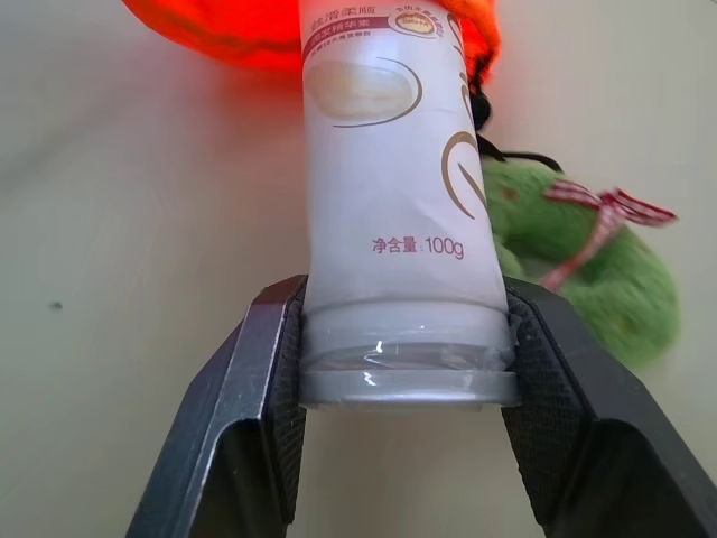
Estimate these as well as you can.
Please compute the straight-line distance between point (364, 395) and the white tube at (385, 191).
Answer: 0.038 metres
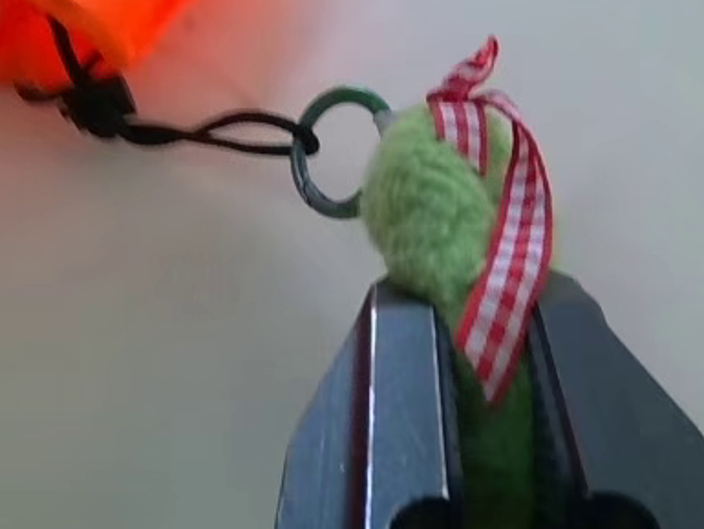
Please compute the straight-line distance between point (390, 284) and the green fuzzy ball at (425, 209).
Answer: 0.009 metres
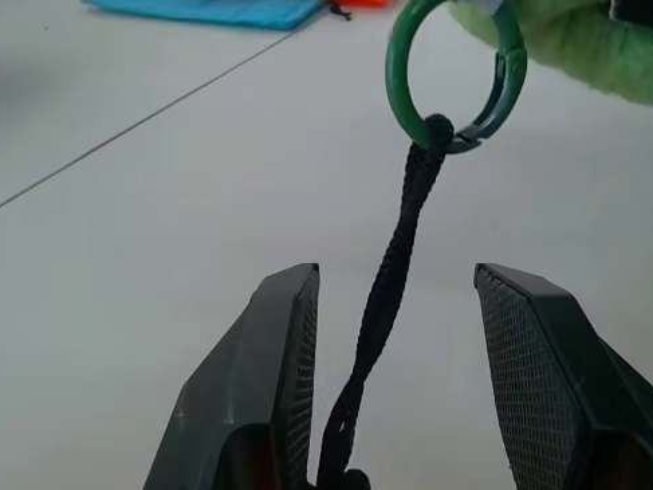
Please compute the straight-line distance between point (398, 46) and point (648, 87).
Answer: 0.064 metres
